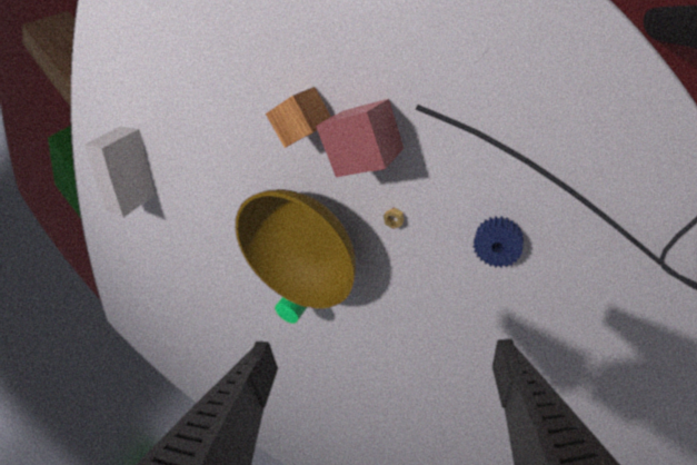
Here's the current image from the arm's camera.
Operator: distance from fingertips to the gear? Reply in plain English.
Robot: The fingertips are 12.8 cm from the gear.
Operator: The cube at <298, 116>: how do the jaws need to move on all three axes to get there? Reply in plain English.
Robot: Travel 5.6 cm left, 7.0 cm up and 12.4 cm forward.
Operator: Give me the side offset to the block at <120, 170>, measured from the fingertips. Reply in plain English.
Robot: That's 28.9 cm left.
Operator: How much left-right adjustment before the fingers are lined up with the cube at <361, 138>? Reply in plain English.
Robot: For the cube at <361, 138>: 1.5 cm left.
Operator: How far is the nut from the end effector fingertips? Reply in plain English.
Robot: I'd put it at 14.4 cm.
